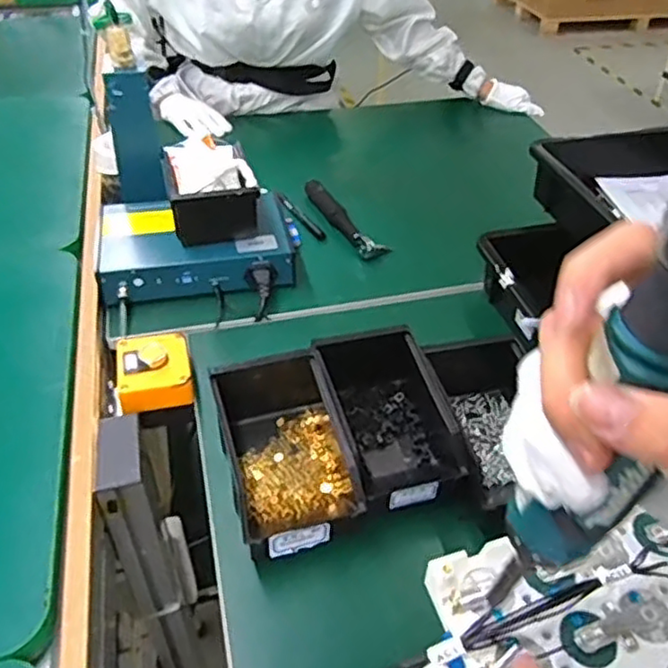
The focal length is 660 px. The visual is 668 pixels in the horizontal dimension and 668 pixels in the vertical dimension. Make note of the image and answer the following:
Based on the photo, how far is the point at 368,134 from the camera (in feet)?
4.328

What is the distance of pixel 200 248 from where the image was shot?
2.626ft

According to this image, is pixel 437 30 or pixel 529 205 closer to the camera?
pixel 529 205

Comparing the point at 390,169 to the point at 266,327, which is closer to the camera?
the point at 266,327

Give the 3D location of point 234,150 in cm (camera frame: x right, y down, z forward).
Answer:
(-13.4, -24.8, 87.9)

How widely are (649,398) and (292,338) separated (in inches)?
23.49

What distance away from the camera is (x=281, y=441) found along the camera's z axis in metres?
0.662

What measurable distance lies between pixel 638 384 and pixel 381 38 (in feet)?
3.817

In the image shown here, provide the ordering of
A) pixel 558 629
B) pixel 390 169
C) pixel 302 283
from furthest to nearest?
pixel 390 169
pixel 302 283
pixel 558 629

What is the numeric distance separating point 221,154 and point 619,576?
0.676 meters

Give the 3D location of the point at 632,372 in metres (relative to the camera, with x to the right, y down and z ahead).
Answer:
(0.094, 0.012, 0.203)

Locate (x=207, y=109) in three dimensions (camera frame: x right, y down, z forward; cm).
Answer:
(-22.7, -40.4, 117.2)

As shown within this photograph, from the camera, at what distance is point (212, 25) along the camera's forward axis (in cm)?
106.3

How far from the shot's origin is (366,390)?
2.327 ft

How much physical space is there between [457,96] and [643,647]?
112.0cm

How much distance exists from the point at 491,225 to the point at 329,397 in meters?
0.387

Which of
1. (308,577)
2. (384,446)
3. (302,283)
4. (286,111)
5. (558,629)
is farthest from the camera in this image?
(286,111)

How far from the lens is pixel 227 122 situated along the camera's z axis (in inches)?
45.81

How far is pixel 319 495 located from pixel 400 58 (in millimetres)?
922

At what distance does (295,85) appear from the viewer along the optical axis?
1.204m

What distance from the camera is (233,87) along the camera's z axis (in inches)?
46.70

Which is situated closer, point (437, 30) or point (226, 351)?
point (226, 351)

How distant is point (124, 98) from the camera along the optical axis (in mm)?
850
